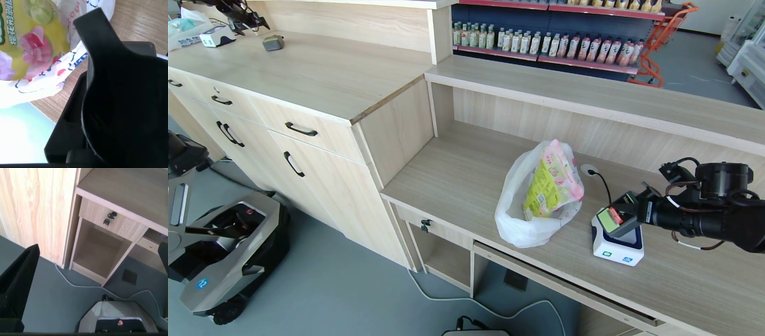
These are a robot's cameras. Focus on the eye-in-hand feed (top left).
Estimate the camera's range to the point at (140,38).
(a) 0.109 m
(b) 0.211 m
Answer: (b) 0.211 m
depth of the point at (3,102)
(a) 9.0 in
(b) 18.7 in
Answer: (a) 9.0 in
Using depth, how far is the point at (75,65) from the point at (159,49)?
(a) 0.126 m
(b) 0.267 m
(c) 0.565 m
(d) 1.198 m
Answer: (a) 0.126 m
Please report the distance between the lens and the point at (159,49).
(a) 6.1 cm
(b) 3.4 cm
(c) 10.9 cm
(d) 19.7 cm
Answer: (d) 19.7 cm
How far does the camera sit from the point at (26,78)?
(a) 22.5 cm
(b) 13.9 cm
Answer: (a) 22.5 cm
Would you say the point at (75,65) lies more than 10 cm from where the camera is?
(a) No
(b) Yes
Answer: (b) Yes
